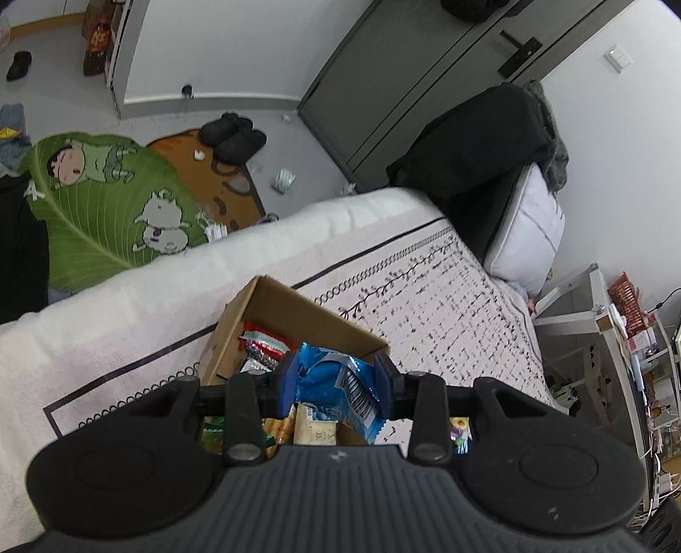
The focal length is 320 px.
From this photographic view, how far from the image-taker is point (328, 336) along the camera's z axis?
1.082 feet

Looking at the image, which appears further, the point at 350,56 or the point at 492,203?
the point at 350,56

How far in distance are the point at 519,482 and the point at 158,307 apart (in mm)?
336

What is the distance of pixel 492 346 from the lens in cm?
57.3

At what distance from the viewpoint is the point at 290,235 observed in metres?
0.438

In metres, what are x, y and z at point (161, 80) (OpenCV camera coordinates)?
(-0.646, -0.750, 0.855)

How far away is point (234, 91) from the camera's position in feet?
3.710

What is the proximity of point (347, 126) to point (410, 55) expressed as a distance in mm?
449

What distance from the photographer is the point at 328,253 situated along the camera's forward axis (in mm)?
455

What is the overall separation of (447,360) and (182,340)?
39.2 centimetres

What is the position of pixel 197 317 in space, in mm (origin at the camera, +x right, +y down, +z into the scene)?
(-150, 36, 318)

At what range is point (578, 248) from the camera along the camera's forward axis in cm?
84.5

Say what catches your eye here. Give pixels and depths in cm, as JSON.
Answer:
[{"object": "white patterned cover", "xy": [426, 306], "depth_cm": 51.6}, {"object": "open cardboard box", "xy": [294, 304], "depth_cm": 30.4}, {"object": "green cartoon mat", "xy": [98, 204], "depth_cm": 70.5}, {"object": "crumpled blue snack packet", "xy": [336, 383], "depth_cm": 13.2}]

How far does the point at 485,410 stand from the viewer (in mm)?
75

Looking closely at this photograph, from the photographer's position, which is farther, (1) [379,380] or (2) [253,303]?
(2) [253,303]

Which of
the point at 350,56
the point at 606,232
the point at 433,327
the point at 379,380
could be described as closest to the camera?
the point at 379,380

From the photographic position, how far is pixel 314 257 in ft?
1.450

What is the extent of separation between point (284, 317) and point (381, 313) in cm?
18.4
